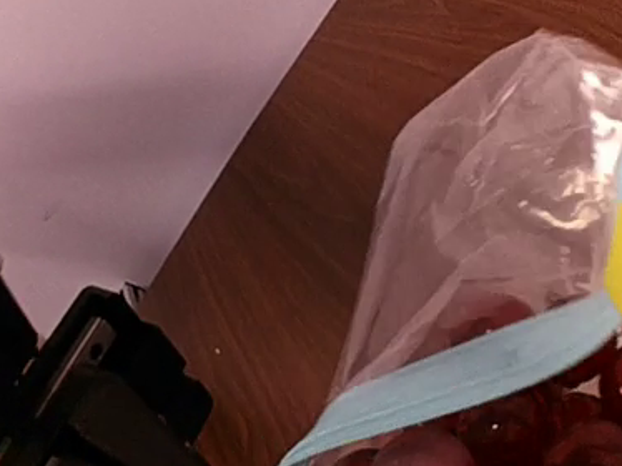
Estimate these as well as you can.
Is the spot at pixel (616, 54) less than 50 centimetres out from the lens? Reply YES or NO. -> YES.
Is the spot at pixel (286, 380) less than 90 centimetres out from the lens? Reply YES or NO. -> YES.
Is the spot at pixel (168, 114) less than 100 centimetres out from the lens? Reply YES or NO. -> YES.
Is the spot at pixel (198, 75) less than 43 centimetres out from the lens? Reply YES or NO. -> NO.
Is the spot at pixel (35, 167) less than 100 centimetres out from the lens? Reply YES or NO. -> YES.
